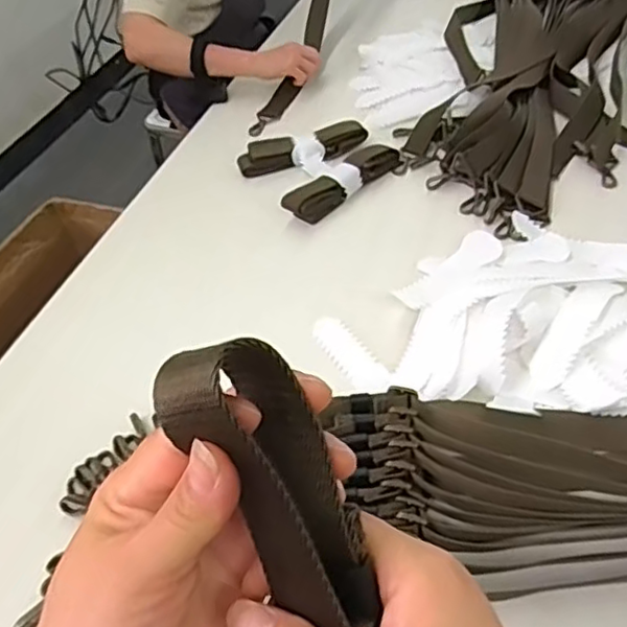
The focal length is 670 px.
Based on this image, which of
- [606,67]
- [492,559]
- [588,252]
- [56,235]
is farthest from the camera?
[56,235]

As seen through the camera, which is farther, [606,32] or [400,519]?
[606,32]

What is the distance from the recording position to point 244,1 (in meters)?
1.409

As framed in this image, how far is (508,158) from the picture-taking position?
907 millimetres

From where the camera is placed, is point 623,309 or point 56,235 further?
point 56,235

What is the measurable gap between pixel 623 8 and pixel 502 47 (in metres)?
0.249

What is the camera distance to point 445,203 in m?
0.920

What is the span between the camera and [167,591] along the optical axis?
0.711 ft

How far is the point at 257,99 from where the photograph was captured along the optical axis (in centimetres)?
115.4

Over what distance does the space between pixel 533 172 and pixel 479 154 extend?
78mm

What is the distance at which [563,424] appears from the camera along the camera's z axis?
0.648 metres

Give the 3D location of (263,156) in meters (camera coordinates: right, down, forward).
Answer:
(-0.074, -0.235, 1.002)

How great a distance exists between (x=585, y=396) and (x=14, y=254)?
97.6 centimetres

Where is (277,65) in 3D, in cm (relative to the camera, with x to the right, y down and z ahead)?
(-6.1, -42.3, 114.0)

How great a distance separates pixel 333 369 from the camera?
746 mm

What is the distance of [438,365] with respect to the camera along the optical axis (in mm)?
713

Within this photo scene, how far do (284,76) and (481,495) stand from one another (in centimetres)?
82.4

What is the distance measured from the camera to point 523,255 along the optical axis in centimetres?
82.0

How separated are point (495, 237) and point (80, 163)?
1.852 meters

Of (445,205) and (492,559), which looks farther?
(445,205)

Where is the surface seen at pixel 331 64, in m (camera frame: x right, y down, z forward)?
(0.034, -0.459, 1.228)

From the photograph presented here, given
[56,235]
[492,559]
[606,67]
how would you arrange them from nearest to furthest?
[492,559] < [606,67] < [56,235]

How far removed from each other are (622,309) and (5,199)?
7.697 feet
